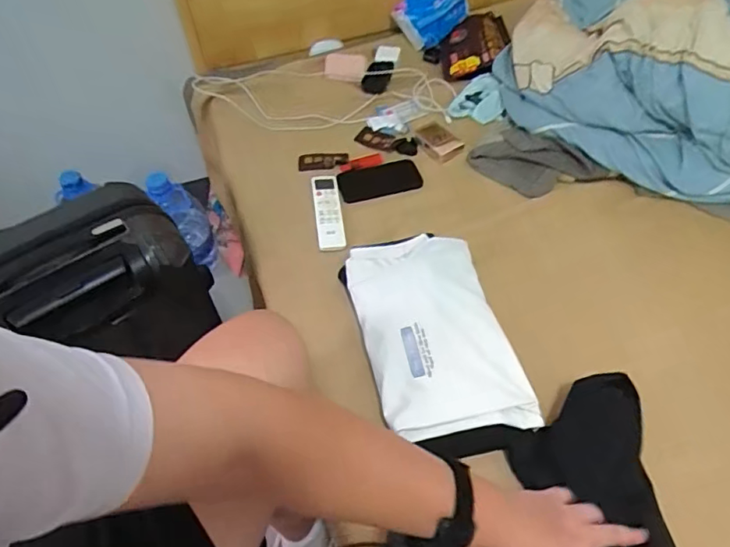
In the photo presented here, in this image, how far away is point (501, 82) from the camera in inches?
39.61

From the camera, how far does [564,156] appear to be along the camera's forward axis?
930 millimetres

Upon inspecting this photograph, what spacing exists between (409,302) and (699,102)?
1.844 ft

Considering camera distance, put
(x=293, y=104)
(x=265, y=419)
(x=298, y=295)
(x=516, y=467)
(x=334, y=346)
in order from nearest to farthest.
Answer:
(x=265, y=419), (x=516, y=467), (x=334, y=346), (x=298, y=295), (x=293, y=104)

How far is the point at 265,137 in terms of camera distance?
1.023 m

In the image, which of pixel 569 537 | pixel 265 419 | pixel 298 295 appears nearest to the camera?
pixel 265 419

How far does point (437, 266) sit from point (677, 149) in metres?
0.450

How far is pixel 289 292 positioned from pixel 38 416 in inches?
21.75

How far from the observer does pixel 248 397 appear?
1.356ft

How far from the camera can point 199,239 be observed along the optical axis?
1295 mm

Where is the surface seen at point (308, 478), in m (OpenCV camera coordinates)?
(-0.044, 0.158, 0.416)

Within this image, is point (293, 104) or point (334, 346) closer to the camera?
point (334, 346)

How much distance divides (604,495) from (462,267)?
344 mm

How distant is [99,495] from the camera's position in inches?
12.05

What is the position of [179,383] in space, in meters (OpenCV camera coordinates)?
(-0.133, 0.079, 0.387)

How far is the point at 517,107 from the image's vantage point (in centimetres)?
99.9

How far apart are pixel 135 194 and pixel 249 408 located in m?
0.538

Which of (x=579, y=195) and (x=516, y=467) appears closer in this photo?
(x=516, y=467)

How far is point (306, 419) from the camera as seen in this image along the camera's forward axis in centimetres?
42.9

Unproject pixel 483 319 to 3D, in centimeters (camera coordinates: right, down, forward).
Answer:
(16.4, 6.4, 75.1)

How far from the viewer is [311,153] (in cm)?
99.7

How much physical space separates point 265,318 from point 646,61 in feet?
2.333

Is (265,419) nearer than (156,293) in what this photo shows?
Yes
